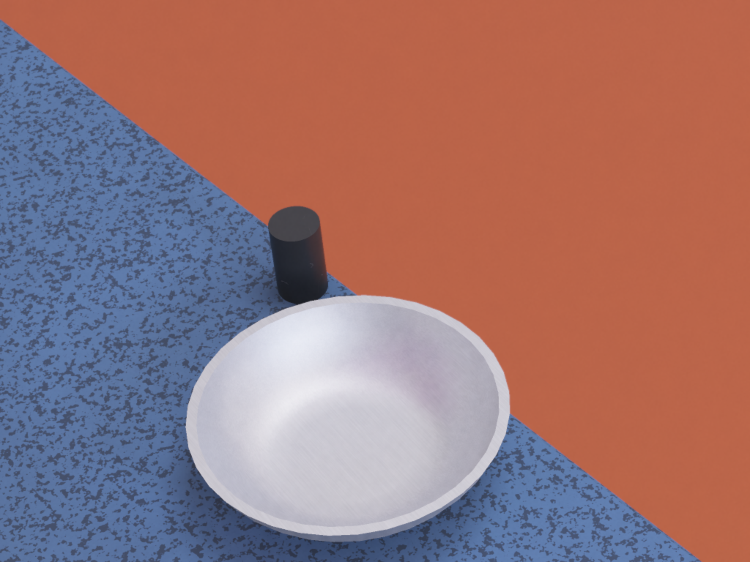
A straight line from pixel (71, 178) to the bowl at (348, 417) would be 5.9 inches long.
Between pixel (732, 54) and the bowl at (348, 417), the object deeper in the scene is pixel (732, 54).
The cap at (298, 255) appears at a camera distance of 28.0 inches.
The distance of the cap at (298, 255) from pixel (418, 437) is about 2.8 inches.
